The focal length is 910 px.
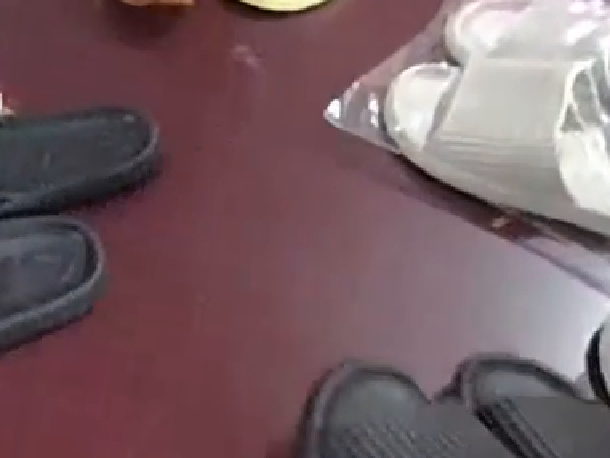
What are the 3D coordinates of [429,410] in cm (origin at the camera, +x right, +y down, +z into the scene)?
(7.3, 10.9, 55.7)

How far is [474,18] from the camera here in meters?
0.823

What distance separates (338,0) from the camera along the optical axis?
891 millimetres

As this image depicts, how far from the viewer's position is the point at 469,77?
751 millimetres

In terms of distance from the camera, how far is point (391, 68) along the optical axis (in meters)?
0.767

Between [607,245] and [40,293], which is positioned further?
[607,245]

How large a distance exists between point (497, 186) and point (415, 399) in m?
0.229

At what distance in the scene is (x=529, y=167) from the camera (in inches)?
28.11

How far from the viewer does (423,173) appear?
757mm

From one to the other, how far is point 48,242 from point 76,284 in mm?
36

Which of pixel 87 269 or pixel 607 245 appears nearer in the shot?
pixel 87 269

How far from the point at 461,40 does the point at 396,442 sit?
1.357 ft

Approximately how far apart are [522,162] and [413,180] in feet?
0.287

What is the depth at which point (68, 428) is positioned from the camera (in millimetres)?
594

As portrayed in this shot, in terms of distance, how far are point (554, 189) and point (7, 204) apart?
0.405m

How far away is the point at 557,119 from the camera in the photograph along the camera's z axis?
705mm

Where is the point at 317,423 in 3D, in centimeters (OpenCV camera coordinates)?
(0.7, 11.2, 52.9)

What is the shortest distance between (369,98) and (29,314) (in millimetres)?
328

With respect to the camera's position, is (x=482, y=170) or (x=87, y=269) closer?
(x=87, y=269)

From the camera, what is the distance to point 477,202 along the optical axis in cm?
74.5

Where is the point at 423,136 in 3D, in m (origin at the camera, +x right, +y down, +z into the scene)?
(0.094, -0.074, 0.751)
